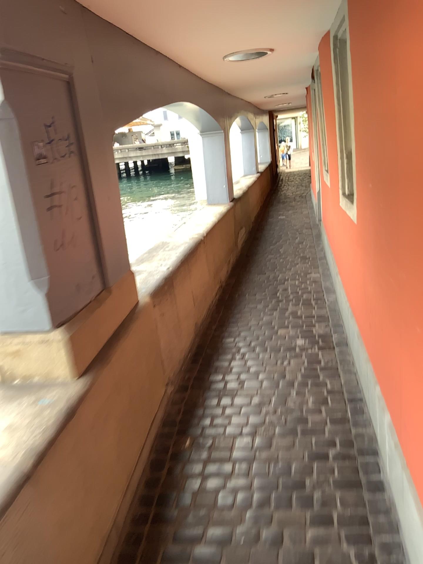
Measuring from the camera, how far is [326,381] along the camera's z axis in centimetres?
280

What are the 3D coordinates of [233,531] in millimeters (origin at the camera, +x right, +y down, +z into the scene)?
(89, 992, 1825)

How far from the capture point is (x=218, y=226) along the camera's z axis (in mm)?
4703

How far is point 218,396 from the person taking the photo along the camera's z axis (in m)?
2.78

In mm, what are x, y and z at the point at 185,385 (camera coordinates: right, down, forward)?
(-160, 689, 2949)

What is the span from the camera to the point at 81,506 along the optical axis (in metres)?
1.58

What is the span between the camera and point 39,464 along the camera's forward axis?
134 centimetres

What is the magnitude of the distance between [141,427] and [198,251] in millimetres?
1867

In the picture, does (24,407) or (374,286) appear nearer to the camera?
(24,407)

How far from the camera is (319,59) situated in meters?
3.42

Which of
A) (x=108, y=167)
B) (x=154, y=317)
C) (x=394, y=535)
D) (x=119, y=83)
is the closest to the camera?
(x=394, y=535)

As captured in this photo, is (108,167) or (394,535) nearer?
(394,535)

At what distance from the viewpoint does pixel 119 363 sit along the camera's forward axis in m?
2.06

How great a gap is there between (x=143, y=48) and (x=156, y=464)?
233cm

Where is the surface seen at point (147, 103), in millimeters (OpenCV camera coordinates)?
(-391, -1071, 2920)

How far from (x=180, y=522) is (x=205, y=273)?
2.36 m

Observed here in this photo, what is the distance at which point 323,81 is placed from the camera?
3.48 metres

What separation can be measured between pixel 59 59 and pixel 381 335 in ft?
5.41

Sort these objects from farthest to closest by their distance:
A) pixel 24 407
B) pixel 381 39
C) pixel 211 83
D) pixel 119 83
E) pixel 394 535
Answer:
pixel 211 83
pixel 119 83
pixel 394 535
pixel 24 407
pixel 381 39

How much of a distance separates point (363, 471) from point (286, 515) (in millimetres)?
424

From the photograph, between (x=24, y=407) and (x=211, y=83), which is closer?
(x=24, y=407)

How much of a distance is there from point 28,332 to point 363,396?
1605 millimetres

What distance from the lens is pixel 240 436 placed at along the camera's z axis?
2387mm
